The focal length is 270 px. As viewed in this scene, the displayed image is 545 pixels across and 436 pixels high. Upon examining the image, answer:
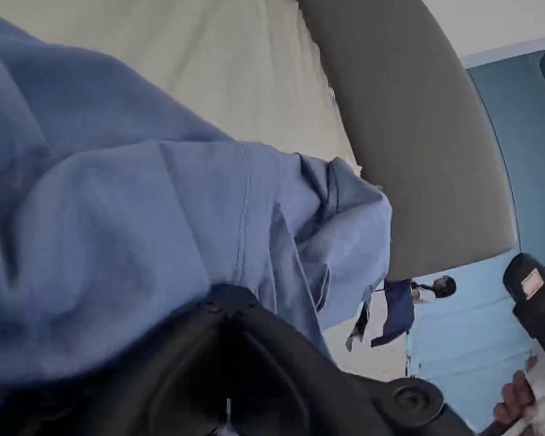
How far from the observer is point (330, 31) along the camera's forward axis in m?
0.87

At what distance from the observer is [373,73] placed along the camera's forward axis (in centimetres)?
79.9

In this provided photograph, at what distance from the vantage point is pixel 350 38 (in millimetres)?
833

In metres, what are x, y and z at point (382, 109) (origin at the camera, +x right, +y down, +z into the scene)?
(0.377, -0.345, 0.790)

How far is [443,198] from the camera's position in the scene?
0.71 m

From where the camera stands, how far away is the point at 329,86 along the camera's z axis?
85.8 centimetres

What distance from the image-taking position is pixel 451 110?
2.268 feet

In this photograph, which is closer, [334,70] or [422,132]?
[422,132]

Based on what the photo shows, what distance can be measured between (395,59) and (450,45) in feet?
0.75

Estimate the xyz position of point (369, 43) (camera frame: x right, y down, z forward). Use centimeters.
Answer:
(38.5, -62.1, 80.2)

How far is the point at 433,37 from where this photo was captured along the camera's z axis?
697mm

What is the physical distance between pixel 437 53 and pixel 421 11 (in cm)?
20.9

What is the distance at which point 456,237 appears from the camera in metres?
0.69

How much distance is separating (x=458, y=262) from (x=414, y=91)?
555mm

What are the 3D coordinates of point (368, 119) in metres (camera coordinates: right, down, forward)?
(0.327, -0.314, 0.812)

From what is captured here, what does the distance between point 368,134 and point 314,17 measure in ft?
1.92

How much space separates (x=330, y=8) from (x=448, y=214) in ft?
3.02

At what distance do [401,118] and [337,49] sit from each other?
1.224 feet

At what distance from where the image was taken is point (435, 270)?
2.348ft
